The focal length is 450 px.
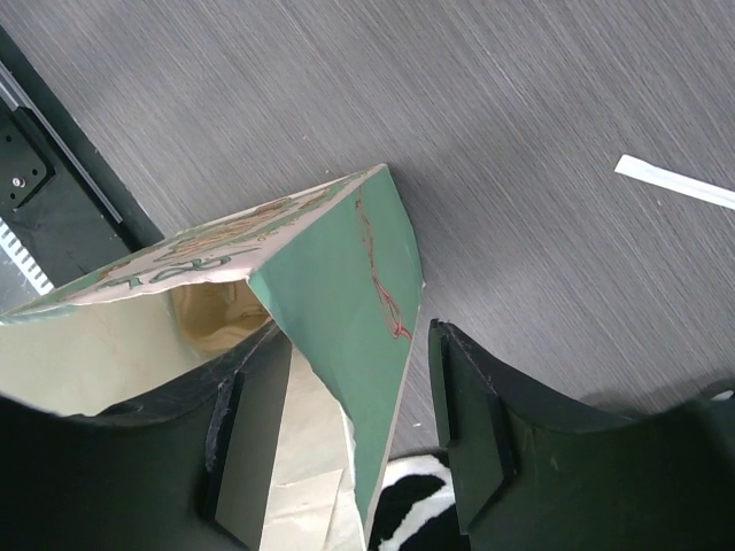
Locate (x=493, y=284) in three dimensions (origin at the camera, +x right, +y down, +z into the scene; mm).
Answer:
(106, 8, 386)

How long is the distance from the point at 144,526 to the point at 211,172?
0.39m

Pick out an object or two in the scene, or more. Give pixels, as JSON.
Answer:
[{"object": "green folded wall", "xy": [339, 299]}]

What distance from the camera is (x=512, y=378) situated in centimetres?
9.4

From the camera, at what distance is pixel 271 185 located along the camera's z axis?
405mm

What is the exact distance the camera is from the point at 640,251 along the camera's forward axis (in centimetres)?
35.6

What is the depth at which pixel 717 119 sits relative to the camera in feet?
1.06

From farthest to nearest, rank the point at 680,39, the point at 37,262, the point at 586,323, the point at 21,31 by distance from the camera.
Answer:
the point at 37,262 → the point at 21,31 → the point at 586,323 → the point at 680,39

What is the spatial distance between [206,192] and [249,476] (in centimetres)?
36.5

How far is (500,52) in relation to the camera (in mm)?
342

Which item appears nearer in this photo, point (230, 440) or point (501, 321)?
point (230, 440)

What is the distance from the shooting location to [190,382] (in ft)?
0.29

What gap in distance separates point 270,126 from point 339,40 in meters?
0.09

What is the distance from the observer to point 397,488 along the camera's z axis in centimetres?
43.3

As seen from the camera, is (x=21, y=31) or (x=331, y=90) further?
(x=21, y=31)

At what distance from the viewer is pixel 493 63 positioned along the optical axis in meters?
0.34

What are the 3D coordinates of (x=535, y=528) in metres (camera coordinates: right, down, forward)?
(0.025, 0.039, 0.068)
